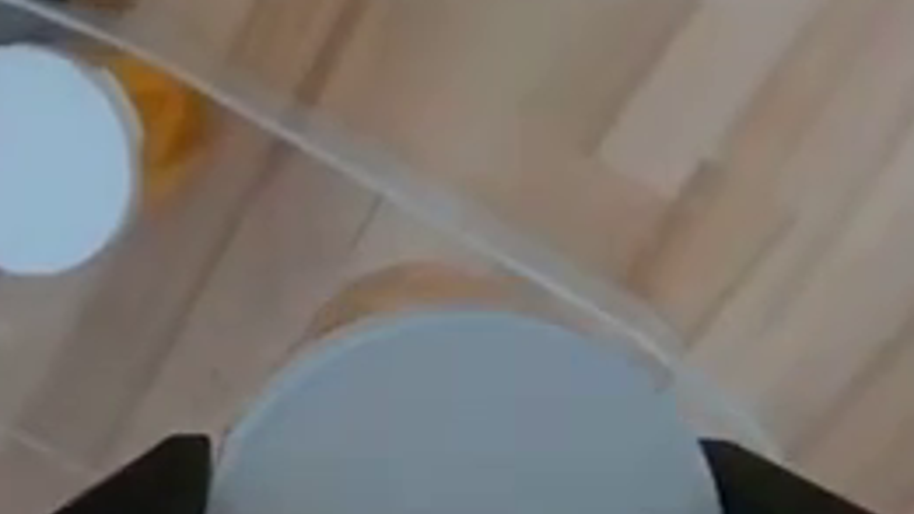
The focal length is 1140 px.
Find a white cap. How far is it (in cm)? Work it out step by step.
Position in the image: (22, 138)
Endpoints: (26, 47), (26, 274)
Size in pixels = 274 - 47 = 227 px
Real size ≈ 4.4 cm
Depth = focal length × real size / size in pixels = 1140 × 4.4 / 227 = 22.1 cm
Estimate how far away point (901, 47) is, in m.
0.248
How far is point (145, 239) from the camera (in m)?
0.294
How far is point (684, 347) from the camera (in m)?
0.279
